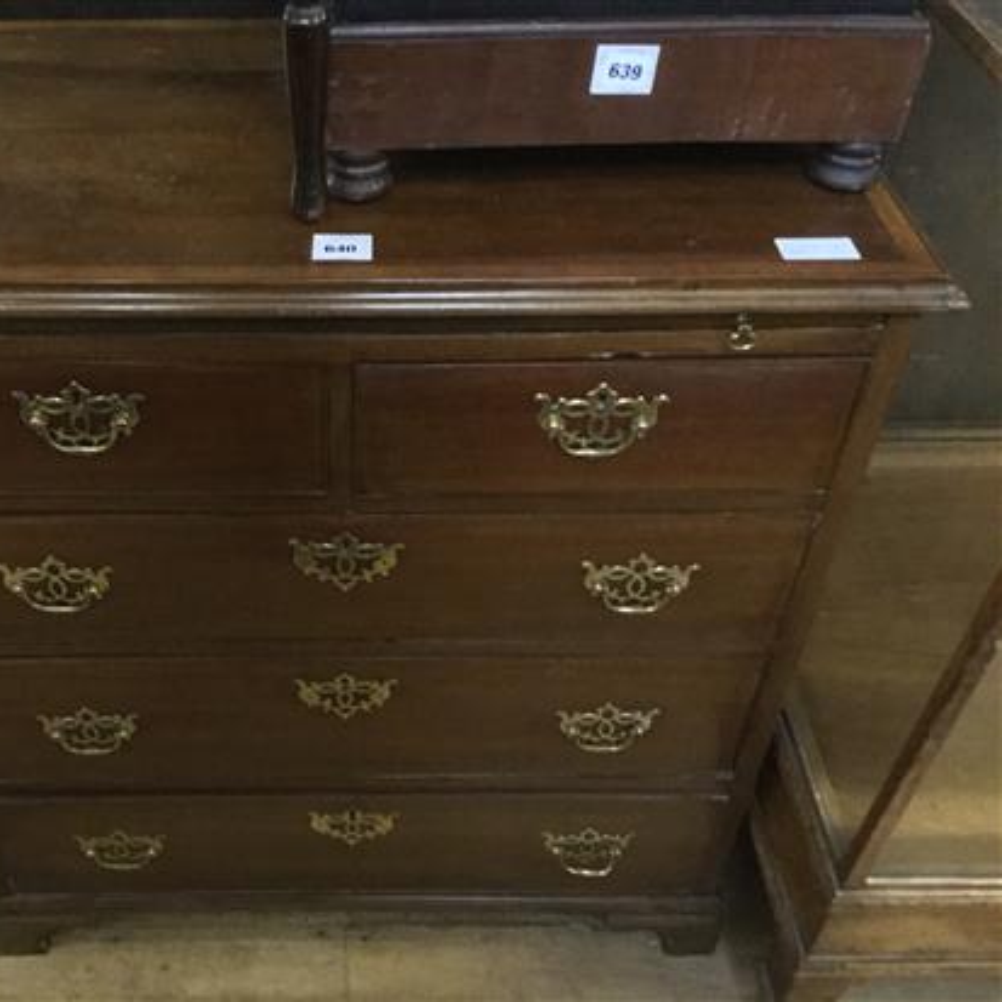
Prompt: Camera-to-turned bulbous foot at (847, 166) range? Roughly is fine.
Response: Approximately 4 ft

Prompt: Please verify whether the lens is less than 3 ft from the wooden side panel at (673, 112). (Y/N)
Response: N

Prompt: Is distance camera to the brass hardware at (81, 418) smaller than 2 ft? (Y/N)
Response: N

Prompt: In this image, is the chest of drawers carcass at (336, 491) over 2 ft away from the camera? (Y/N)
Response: Y

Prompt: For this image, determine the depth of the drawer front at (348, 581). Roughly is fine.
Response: Approximately 5 ft

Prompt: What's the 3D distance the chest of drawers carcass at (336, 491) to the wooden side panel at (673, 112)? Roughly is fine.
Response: Approximately 1 ft

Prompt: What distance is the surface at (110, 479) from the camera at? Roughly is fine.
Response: Approximately 4 ft

